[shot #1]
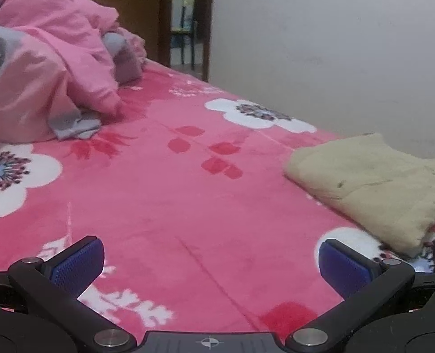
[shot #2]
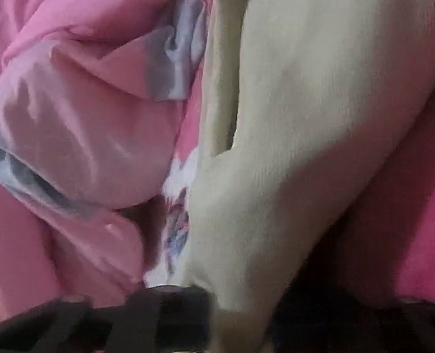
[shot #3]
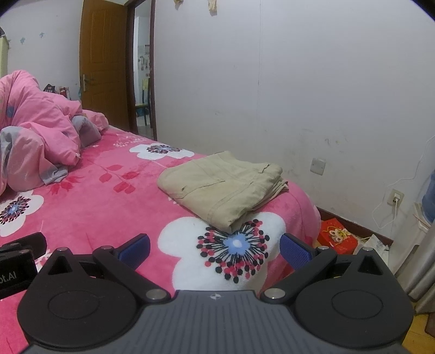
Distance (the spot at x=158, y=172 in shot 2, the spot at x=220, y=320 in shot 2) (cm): 34.4
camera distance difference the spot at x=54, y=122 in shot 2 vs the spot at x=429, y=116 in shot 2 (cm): 29.7
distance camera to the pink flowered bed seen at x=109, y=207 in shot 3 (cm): 41.6
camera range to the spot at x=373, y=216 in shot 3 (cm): 90.6
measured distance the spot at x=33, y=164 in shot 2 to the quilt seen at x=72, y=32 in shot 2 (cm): 13.4
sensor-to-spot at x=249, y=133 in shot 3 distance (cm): 134.4
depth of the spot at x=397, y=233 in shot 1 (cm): 35.1
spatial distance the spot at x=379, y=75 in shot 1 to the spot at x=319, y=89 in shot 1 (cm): 33.0
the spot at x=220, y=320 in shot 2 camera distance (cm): 10.0
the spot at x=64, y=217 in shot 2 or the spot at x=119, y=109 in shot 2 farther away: spot at x=64, y=217 in shot 2
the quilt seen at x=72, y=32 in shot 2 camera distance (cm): 35.7
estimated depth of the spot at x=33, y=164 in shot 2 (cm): 39.7
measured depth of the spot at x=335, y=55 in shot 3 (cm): 76.2
